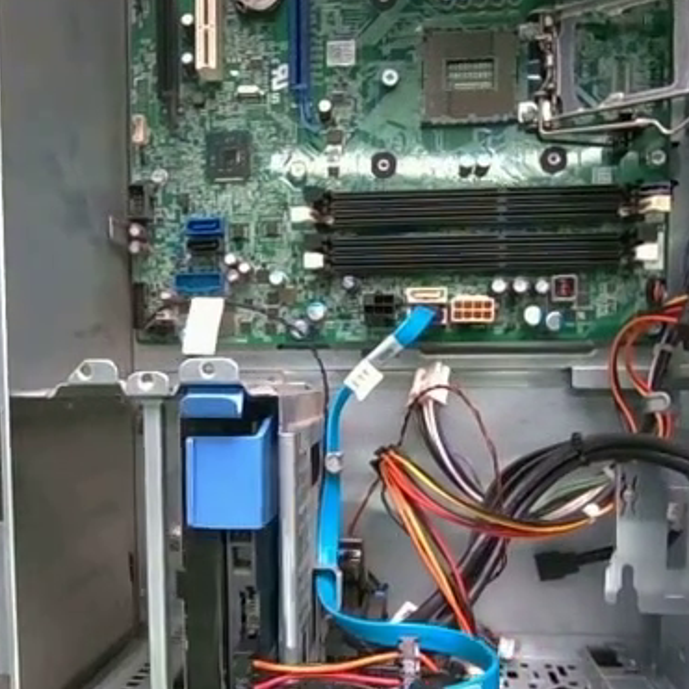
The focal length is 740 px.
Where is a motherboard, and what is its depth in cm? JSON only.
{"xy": [355, 156], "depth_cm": 33.0}
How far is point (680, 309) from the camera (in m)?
0.290
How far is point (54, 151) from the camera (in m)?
0.282
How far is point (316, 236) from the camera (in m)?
0.317
